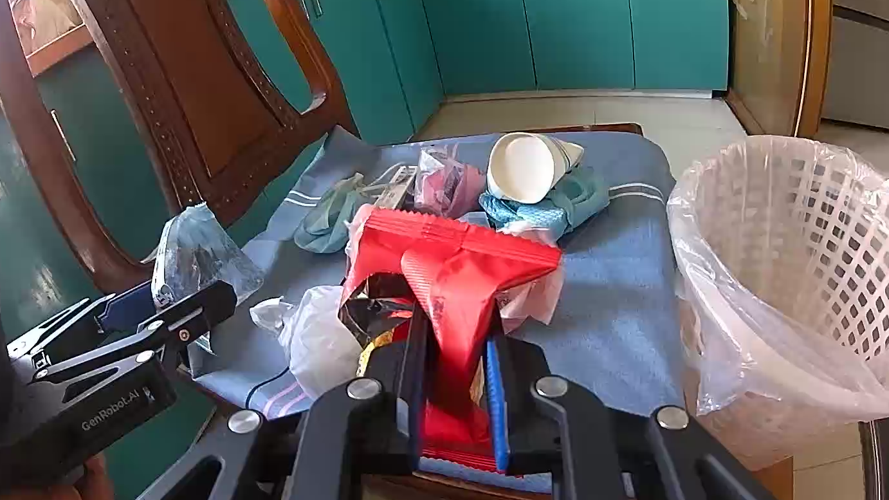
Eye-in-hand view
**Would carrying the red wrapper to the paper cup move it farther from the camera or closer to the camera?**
farther

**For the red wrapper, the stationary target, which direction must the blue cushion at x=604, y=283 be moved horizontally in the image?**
left

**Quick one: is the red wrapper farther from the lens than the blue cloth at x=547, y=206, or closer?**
closer

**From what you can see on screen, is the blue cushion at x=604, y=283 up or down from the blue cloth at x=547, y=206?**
down

